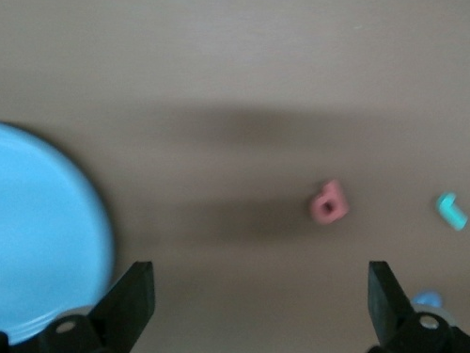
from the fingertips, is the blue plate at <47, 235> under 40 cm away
Yes.
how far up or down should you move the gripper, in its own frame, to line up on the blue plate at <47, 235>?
3.2 cm down.
